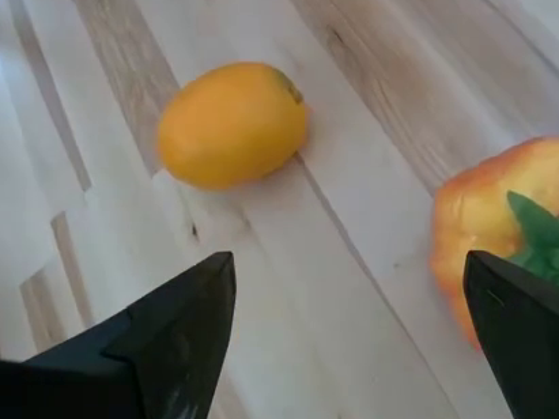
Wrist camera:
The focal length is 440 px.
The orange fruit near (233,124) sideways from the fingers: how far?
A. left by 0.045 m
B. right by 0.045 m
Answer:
A
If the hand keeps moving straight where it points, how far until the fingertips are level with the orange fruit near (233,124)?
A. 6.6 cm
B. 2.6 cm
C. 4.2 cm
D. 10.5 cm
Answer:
D
